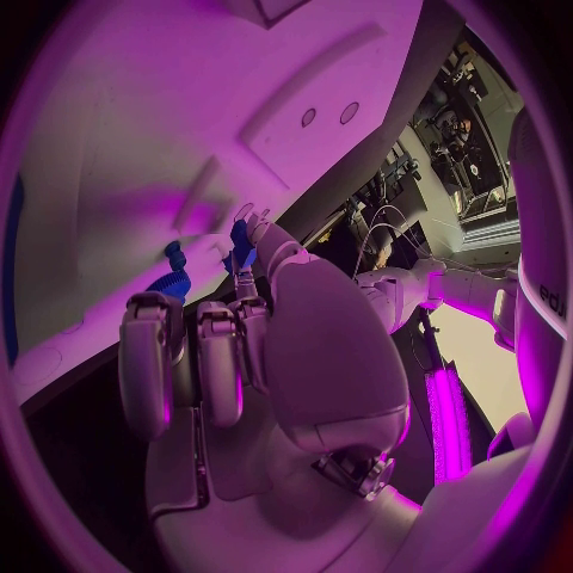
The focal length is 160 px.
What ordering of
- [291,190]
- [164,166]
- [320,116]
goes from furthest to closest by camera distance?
1. [291,190]
2. [320,116]
3. [164,166]

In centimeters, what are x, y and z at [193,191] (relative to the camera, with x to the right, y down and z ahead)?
(-5.3, -4.6, 8.3)

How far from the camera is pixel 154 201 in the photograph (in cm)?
6.7

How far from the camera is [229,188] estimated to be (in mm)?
98

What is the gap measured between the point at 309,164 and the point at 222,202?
98 mm

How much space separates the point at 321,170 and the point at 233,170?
0.453 feet

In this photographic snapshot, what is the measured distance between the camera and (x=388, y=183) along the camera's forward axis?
1.104 meters

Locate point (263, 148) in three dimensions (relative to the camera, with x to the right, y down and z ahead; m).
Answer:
(-0.012, -0.069, 0.087)

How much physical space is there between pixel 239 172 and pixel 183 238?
0.063m

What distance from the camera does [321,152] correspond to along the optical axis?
138 mm

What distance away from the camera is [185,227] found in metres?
0.096

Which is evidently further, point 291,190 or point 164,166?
point 291,190

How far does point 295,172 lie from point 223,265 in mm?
155

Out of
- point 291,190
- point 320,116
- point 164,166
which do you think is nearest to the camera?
point 164,166

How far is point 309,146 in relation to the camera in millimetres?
116

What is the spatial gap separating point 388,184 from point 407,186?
0.572 ft

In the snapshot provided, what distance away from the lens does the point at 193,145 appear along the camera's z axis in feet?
0.197

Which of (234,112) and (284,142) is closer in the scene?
(234,112)

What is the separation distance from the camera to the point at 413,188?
1.003 meters

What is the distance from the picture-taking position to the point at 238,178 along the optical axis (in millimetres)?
98

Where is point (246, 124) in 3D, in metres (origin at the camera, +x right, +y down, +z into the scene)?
(-0.020, -0.072, 0.072)

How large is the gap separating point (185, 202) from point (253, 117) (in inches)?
2.28

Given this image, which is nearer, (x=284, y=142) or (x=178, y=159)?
(x=178, y=159)
